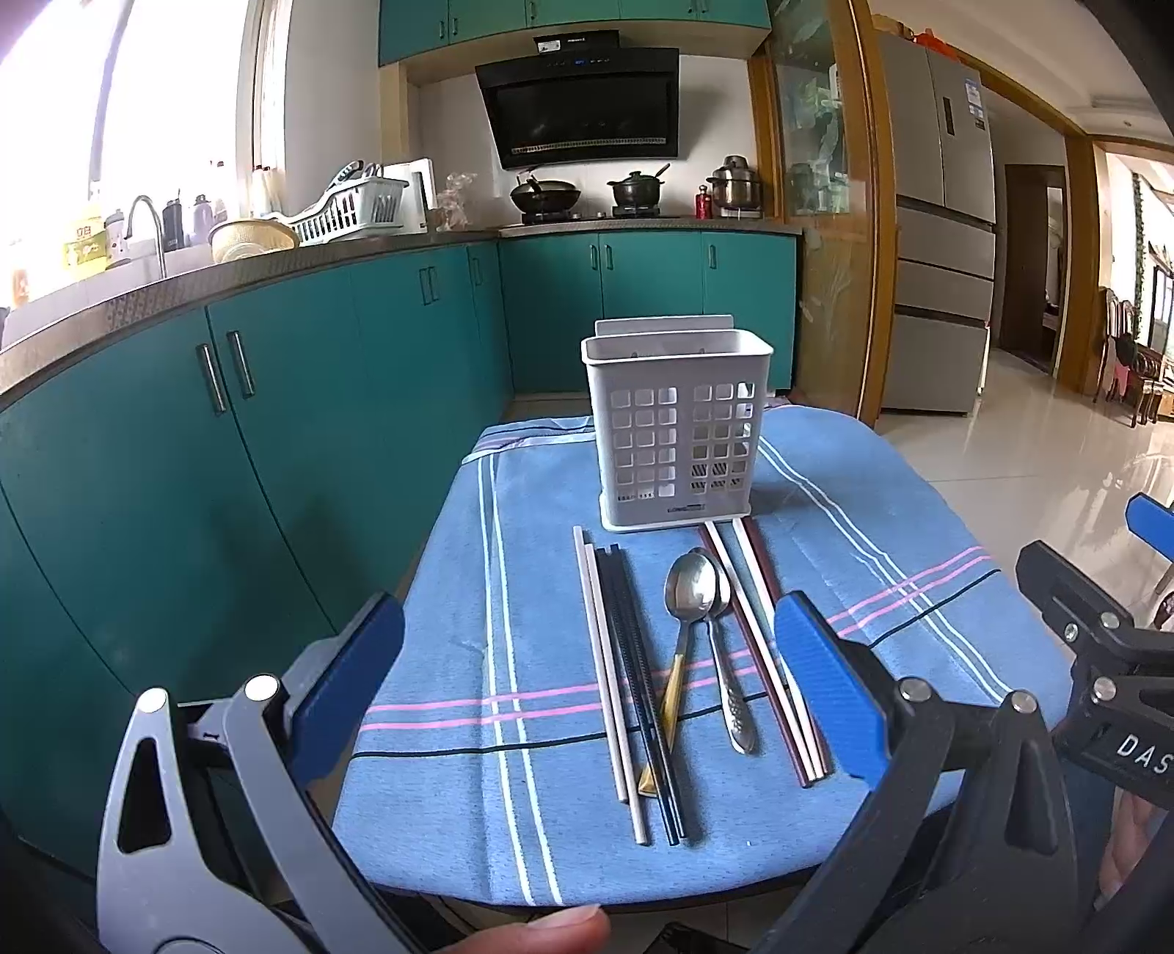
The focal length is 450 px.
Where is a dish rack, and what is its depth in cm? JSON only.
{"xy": [679, 398], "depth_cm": 33.1}
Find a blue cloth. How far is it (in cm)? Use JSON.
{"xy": [478, 789], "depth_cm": 19.4}
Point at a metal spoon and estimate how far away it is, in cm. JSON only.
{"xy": [690, 588], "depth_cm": 30.8}
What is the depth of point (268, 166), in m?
0.975
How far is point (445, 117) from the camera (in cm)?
179.0
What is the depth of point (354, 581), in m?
0.781
